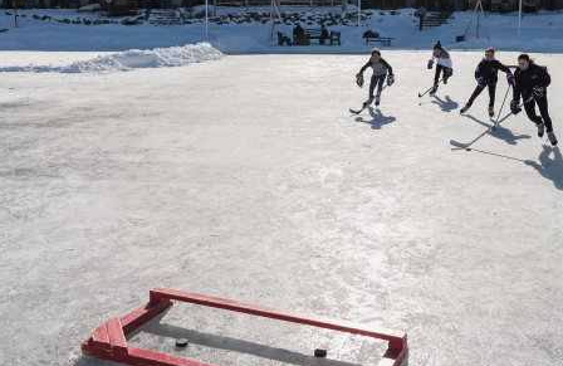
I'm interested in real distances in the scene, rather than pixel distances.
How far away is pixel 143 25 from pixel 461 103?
29237 mm

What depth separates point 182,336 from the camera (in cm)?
455

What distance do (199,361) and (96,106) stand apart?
11.7 meters

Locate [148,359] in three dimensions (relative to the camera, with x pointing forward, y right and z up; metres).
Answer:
(4.03, -0.83, -1.11)

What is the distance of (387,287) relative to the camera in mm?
5050

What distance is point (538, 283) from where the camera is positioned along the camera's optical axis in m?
5.00

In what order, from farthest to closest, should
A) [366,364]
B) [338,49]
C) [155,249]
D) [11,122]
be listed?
[338,49] → [11,122] → [155,249] → [366,364]

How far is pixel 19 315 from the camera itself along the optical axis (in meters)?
4.84

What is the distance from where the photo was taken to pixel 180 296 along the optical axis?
4.65 metres

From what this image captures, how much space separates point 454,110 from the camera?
13.8 metres

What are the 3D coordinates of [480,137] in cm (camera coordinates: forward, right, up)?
(1086, 365, 83)

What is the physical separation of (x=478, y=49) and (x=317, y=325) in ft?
104

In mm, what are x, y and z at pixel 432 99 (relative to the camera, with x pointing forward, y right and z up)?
(15392, 3914, 2141)

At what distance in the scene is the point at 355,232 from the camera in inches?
248

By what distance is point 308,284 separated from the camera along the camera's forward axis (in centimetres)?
512

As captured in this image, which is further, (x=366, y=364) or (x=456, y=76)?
(x=456, y=76)

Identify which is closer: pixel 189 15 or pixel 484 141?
pixel 484 141

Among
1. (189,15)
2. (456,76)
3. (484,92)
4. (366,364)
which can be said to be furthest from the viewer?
(189,15)

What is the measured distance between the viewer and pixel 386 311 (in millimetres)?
4663

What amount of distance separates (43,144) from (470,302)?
8.35 metres

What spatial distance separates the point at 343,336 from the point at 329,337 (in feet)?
0.35

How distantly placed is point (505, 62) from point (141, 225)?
22.1 m
